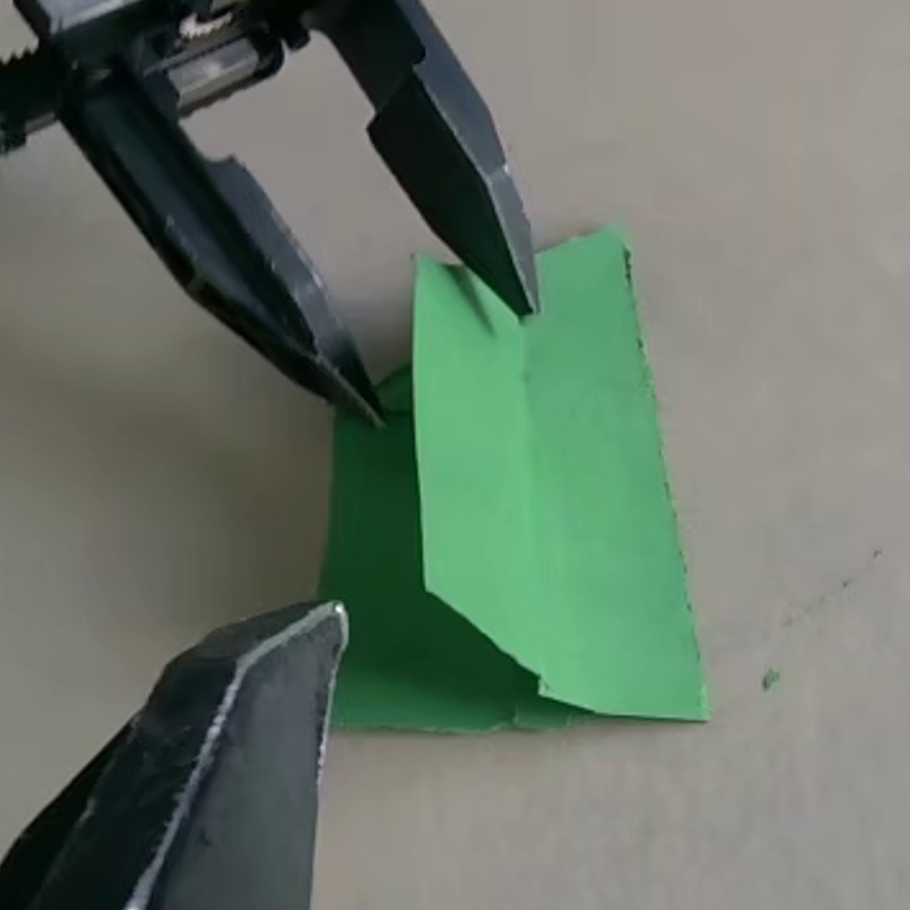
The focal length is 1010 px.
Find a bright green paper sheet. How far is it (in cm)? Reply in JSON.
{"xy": [503, 565], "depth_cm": 18.0}
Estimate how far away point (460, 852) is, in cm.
16.1
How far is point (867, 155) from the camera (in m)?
0.277
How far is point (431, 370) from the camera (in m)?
0.184
